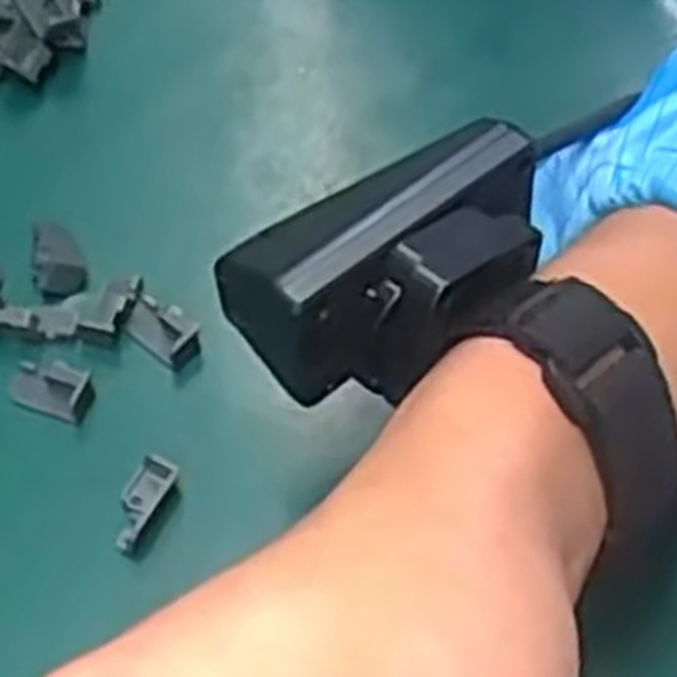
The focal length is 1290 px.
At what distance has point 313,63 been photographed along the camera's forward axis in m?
0.388

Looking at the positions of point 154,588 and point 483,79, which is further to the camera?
point 483,79

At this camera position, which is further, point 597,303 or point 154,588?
point 154,588

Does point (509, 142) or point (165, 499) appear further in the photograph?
point (165, 499)

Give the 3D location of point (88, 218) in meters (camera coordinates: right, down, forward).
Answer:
(-0.069, -0.033, 0.357)

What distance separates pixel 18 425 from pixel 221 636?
15.4cm

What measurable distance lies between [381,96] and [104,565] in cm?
16.1

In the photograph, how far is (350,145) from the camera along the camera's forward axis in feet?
1.222

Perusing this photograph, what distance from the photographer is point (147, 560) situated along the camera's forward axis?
31.0cm

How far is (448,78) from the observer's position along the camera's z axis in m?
0.382

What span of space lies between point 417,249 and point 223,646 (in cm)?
9.5

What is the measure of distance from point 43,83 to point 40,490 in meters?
0.131

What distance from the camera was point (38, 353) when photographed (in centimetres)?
33.5

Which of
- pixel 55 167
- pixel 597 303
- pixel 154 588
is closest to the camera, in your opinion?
pixel 597 303

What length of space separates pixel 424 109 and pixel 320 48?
39 millimetres

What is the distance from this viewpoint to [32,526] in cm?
31.5

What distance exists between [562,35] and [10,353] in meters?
0.191

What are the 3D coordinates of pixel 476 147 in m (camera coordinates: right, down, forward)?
(0.030, -0.041, 0.273)

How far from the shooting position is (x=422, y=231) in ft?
0.836

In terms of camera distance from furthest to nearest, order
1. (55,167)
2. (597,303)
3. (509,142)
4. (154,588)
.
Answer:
1. (55,167)
2. (154,588)
3. (509,142)
4. (597,303)

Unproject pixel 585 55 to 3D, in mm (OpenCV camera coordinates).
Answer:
(76, -87, 390)

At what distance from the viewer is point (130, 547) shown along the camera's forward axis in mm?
309

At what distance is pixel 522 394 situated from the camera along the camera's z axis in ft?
0.767
